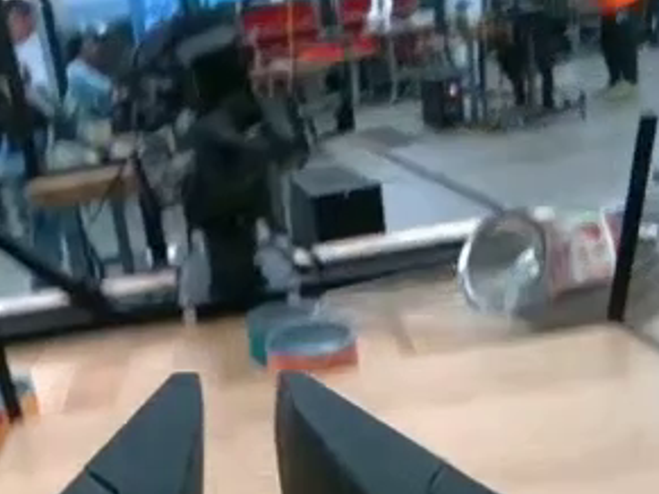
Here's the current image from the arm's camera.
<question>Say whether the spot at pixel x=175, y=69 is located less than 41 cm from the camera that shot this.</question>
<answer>nope</answer>
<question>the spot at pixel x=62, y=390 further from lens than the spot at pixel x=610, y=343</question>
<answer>yep</answer>
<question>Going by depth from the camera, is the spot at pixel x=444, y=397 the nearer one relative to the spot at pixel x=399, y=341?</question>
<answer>yep</answer>
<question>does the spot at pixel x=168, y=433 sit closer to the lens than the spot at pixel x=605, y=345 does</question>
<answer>yep</answer>
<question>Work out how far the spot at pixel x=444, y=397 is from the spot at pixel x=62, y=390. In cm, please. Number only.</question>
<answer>34.8</answer>
